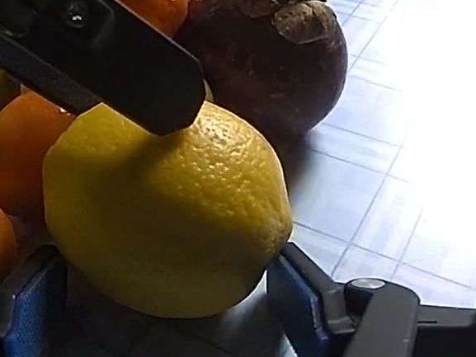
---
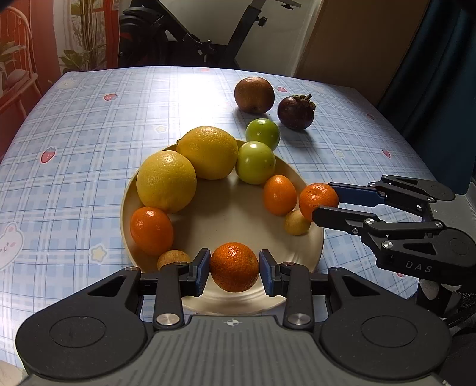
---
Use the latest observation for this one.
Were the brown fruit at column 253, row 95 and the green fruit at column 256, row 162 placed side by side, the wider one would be the brown fruit.
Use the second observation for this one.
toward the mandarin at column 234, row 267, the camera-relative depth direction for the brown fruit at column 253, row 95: closer
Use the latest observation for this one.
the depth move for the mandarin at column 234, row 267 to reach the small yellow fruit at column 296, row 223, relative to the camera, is farther
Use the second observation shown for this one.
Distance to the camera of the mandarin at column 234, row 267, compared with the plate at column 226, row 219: closer.
